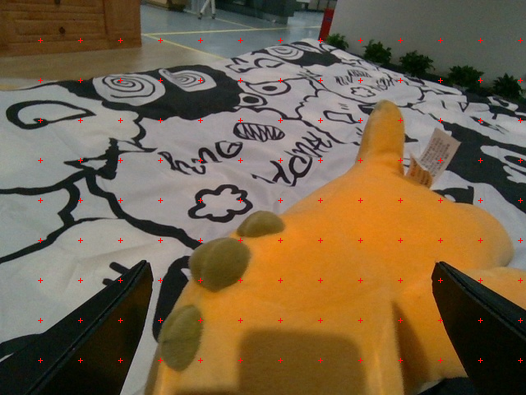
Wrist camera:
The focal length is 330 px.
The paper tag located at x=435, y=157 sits 7 inches from the gripper's fingertips.
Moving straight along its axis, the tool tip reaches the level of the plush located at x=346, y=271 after 1 inch.
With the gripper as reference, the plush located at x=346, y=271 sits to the right.
